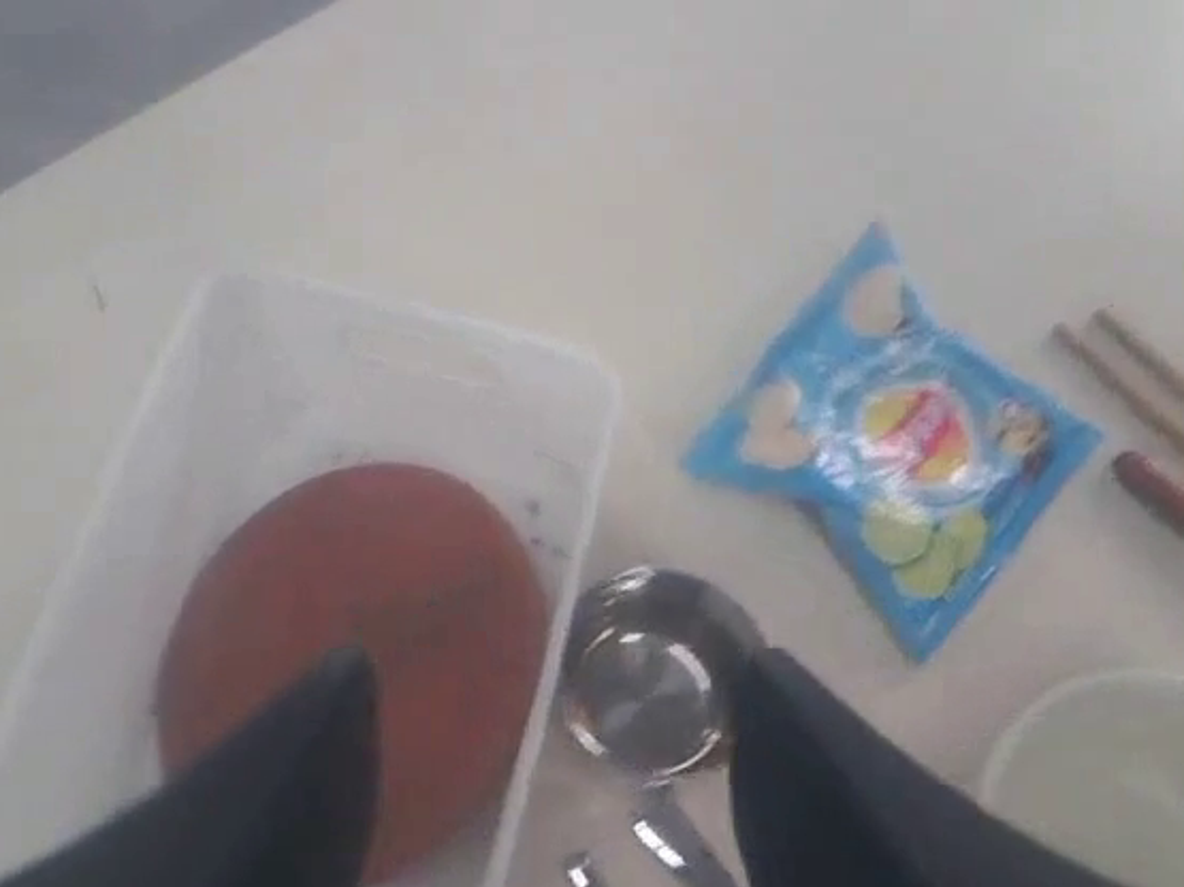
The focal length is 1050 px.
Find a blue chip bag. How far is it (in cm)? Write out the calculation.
Pixel: (924, 457)
Endpoints: (775, 342), (1019, 543)
Span in pixels = √((1019 - 775)² + (543 - 342)²) = 316 px
Actual span ≈ 11.9 cm
Distance = focal length · actual span / span in pixels = 1050 · 11.9 / 316 = 39.5 cm
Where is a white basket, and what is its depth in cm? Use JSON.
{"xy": [284, 382], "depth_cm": 41.2}
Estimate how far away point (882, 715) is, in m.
0.39
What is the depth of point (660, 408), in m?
0.44
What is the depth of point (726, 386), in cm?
44.7
